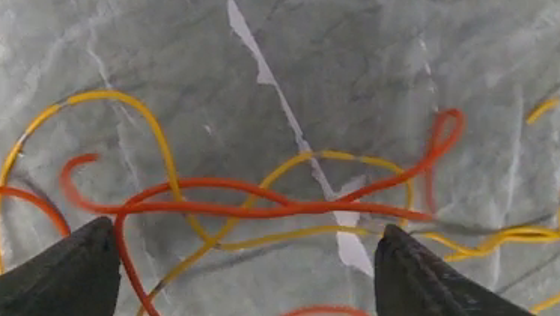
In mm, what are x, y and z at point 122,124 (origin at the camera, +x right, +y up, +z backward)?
(-37, 8, -154)

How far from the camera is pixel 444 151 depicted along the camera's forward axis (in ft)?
0.566

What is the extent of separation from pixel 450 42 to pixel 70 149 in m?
0.096

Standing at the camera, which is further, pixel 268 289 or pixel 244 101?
pixel 268 289

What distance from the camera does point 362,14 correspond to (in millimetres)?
154

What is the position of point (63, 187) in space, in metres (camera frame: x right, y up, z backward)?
(-0.052, -0.007, -0.157)

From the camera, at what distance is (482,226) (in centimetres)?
18.4

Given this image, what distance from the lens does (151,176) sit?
0.160 m

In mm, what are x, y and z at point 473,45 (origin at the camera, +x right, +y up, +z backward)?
(48, 28, -163)

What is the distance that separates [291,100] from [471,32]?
48mm

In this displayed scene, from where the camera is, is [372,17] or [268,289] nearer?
[372,17]

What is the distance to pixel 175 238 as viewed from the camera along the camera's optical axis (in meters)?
0.168

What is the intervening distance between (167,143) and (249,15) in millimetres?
36

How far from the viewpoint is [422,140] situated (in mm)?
170

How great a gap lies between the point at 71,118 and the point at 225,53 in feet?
0.127

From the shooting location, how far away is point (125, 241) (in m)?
0.165

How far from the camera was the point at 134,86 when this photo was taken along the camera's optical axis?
0.495 feet

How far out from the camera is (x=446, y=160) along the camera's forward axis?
0.174 meters

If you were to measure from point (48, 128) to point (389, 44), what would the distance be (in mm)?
83

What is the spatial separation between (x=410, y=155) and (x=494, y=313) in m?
0.082
